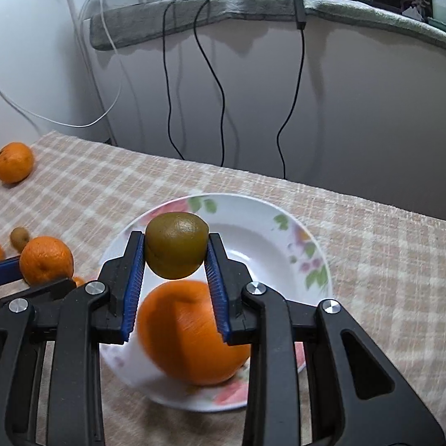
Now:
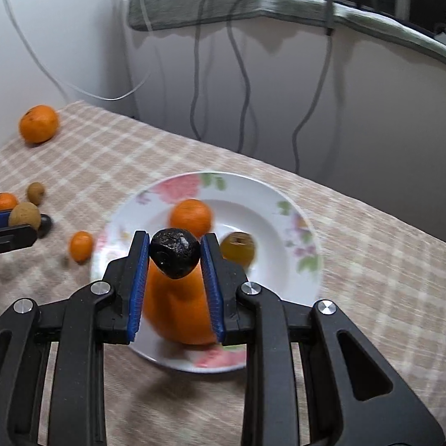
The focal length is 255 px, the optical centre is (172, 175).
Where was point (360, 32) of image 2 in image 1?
[332, 21]
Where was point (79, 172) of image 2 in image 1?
[61, 210]
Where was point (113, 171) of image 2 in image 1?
[95, 205]
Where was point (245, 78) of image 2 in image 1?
[219, 85]
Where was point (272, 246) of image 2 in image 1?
[276, 266]
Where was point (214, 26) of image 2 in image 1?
[180, 35]
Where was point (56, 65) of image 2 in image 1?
[24, 98]
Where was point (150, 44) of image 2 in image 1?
[116, 63]
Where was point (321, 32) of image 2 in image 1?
[293, 27]
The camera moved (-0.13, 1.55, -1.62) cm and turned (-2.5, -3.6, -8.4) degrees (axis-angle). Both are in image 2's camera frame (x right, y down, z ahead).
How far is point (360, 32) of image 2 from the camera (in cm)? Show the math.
Match in image 1: (332, 21)
Lens distortion: too large to triangulate
Depth by eye ≈ 24.2 cm
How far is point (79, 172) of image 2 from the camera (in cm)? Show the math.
Match in image 1: (61, 210)
Lens distortion: too large to triangulate
Depth by eye ≈ 31.8 cm
